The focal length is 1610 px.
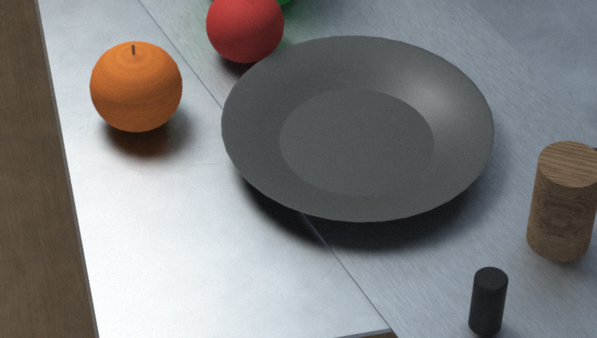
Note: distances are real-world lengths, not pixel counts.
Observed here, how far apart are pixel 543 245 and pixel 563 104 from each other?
0.572ft

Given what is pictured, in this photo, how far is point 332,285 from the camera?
3.876 ft

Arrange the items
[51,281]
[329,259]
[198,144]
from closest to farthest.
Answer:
[329,259], [198,144], [51,281]

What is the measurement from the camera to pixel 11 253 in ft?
7.705

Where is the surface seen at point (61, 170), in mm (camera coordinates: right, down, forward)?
(-364, 3, 2472)

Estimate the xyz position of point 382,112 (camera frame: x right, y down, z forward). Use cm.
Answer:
(6.8, -4.6, 130.7)

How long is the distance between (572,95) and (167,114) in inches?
13.25

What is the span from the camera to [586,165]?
115.9cm

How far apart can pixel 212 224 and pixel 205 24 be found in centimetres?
23.6

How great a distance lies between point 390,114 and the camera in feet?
4.283

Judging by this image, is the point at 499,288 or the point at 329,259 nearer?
the point at 499,288

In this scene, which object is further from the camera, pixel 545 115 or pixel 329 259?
pixel 545 115

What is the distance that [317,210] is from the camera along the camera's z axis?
1204mm

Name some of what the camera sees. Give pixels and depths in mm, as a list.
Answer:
- cylinder (563, 201): 1154 mm

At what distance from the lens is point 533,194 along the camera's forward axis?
1179 mm

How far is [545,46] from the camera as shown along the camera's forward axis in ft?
4.522

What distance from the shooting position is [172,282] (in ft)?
3.876

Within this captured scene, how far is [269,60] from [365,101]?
0.282 ft
